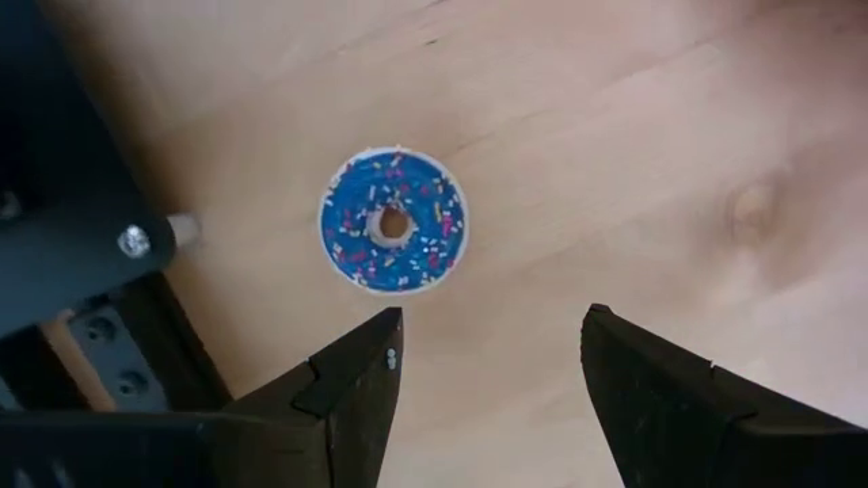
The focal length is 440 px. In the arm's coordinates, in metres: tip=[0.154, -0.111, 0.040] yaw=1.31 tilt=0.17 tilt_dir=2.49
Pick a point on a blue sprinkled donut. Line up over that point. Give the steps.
Blue sprinkled donut: at (393, 222)
Spot straight below the gripper: (460, 281)
Error right in the image ~ -0.022 m
Error up in the image ~ 0.022 m
Image right, in the arm's axes = (cos(yaw), sin(yaw)) = (cos(1.31), sin(1.31)) = (0.258, 0.966)
Image up, in the arm's axes = (-sin(yaw), cos(yaw)) = (-0.966, 0.258)
Move = error right * image right + error up * image up = -0.022 * (0.258, 0.966) + 0.022 * (-0.966, 0.258) = (-0.027, -0.016) m
Target = tip + move = (0.154, -0.111) + (-0.027, -0.016) = (0.127, -0.127) m
Length of the move = sqrt((-0.027)**2 + (-0.016)**2) = 0.031 m
Lined up before the move (within 0.02 m)? 0.031 >= 0.02, so no
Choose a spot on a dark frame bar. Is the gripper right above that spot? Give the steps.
Dark frame bar: at (82, 237)
Spot straight below the gripper: (460, 281)
Error right in the image ~ -0.111 m
Error up in the image ~ 0.020 m
Image right, in the arm's axes = (cos(yaw), sin(yaw)) = (cos(1.31), sin(1.31)) = (0.258, 0.966)
Image up, in the arm's axes = (-sin(yaw), cos(yaw)) = (-0.966, 0.258)
Move = error right * image right + error up * image up = -0.111 * (0.258, 0.966) + 0.020 * (-0.966, 0.258) = (-0.048, -0.102) m
Target = tip + move = (0.154, -0.111) + (-0.048, -0.102) = (0.106, -0.213) m
Length of the move = sqrt((-0.048)**2 + (-0.102)**2) = 0.113 m
Lined up (within 0.02 m)? 0.113 >= 0.02, so no
